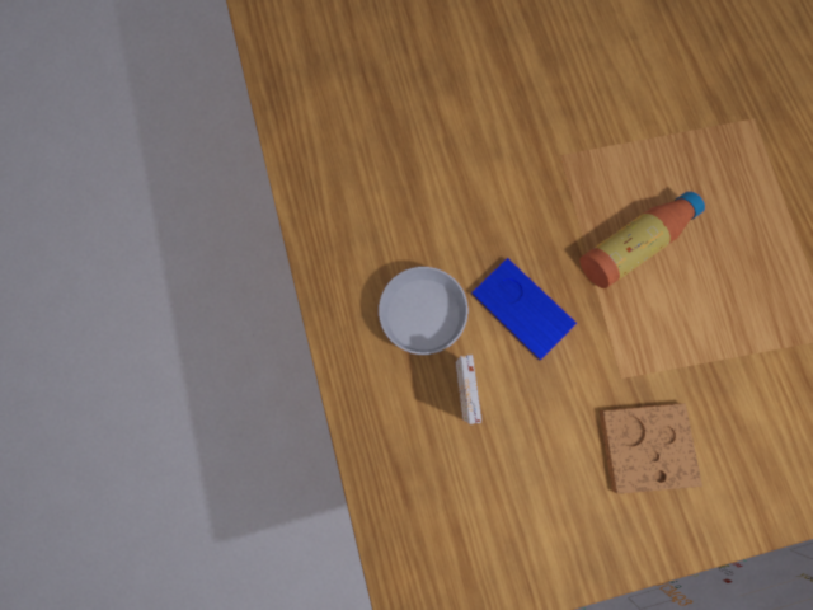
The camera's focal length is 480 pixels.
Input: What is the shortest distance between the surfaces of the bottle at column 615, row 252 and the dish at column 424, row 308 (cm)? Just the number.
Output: 13.9
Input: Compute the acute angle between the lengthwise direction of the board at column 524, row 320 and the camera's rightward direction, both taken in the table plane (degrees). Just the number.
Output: 46
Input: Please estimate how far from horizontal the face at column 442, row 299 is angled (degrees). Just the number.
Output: 0
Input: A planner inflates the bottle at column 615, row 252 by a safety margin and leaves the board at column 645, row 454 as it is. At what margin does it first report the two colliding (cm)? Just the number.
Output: 13.1
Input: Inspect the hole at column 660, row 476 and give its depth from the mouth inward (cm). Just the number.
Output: 0.8
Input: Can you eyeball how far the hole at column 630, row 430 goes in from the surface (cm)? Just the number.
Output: 0.5
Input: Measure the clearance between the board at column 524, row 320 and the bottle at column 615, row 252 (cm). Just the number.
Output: 4.8
